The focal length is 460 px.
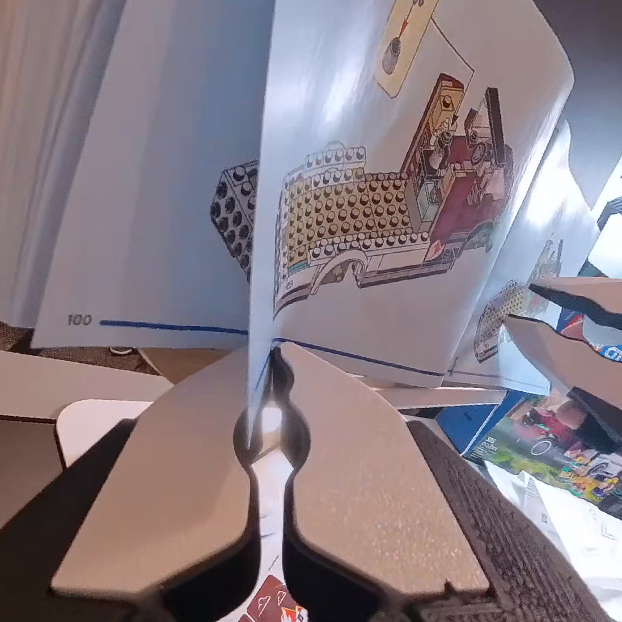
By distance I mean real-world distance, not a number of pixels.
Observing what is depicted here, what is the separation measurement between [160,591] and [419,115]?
0.146 metres

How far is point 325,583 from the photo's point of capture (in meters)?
0.064

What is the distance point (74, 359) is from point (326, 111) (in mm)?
1551

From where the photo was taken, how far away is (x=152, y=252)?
99 millimetres

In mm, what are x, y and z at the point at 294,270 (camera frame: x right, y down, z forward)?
(-6, -10, 130)

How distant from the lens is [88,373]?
32.6 cm

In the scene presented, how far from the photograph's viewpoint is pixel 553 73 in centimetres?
20.7

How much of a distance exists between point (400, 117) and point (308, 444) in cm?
10.3

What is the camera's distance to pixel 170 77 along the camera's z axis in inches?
3.55

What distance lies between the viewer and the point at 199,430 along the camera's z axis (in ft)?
0.290

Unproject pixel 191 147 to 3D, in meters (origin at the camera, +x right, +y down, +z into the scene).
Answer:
(-0.026, -0.033, 0.098)

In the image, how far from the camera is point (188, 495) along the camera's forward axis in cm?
7.3

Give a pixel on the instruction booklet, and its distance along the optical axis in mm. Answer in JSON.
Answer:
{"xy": [407, 200], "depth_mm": 162}

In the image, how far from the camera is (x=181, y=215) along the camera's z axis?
10.1 cm
